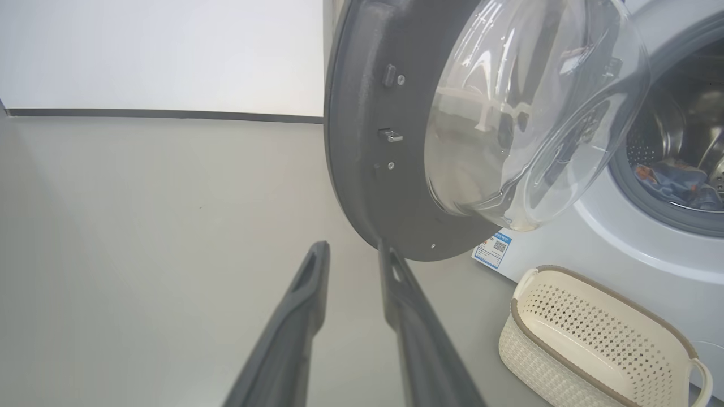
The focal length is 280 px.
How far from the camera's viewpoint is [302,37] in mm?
1275

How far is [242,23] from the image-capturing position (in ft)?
3.985

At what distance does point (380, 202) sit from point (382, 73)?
120 millimetres

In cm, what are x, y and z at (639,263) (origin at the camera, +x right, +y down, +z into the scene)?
(49.1, 11.5, 47.5)

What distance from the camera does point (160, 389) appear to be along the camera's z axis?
42.7cm

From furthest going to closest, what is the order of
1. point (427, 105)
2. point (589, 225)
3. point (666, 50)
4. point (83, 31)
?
point (83, 31) > point (589, 225) > point (666, 50) > point (427, 105)

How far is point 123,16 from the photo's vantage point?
1.133 meters

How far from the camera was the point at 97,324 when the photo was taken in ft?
1.633

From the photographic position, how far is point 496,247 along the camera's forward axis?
2.185ft

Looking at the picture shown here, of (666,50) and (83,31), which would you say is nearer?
(666,50)

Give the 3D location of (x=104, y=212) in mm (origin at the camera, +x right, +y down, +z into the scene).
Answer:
(-727, 39, 765)

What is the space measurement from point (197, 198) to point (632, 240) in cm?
107.8

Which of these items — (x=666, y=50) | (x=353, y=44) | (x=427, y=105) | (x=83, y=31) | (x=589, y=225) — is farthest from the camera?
(x=83, y=31)

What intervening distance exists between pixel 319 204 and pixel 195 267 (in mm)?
394

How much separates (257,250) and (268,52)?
101.5cm

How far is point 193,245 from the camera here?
2.341 ft

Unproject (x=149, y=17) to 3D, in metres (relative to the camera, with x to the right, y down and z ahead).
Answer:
(-0.918, -0.785, 1.153)

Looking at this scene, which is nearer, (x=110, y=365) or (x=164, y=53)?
(x=110, y=365)

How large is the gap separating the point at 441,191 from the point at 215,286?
1.804 feet

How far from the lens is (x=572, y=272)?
1.804 feet

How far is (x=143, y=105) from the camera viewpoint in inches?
51.97

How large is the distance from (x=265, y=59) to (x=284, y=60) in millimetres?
90

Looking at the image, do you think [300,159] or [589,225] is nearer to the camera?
[589,225]
